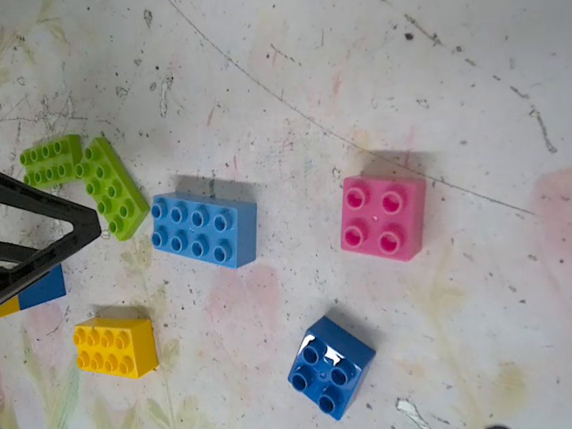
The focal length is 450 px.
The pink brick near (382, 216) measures 1.4 inches across.
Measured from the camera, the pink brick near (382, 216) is 7.8 inches away.
